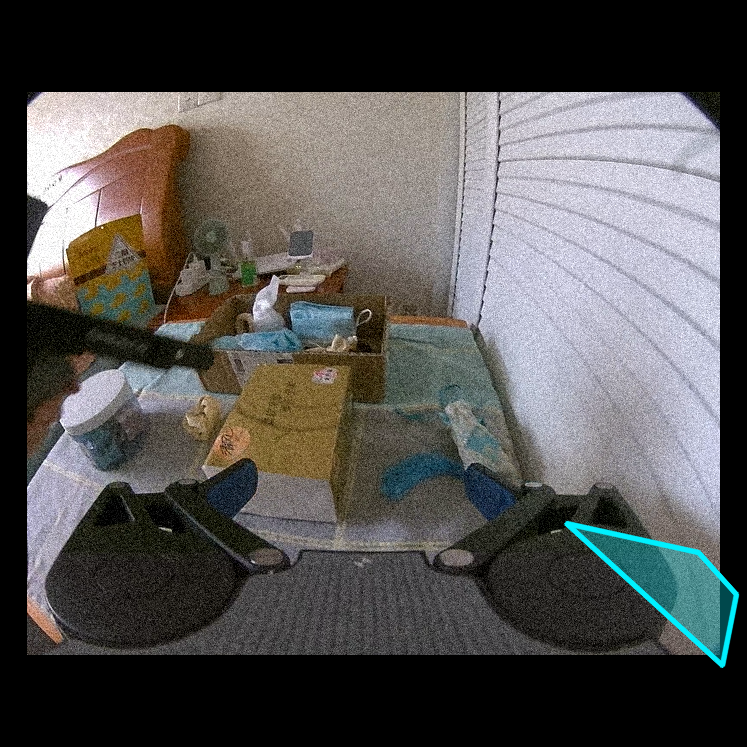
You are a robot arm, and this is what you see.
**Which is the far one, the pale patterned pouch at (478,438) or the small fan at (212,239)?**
The small fan

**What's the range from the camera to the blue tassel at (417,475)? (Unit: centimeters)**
25.6 cm

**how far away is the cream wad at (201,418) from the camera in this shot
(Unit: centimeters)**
29.6 cm

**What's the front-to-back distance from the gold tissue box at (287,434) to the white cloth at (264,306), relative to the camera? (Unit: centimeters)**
16.7 cm

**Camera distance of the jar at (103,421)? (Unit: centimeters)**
24.3 cm

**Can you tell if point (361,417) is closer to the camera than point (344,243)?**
Yes

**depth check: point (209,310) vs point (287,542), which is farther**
Point (209,310)

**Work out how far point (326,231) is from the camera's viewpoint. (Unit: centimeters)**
92.2 cm

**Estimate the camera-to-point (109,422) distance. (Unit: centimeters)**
25.3 cm

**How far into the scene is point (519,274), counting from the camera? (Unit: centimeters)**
32.7 cm

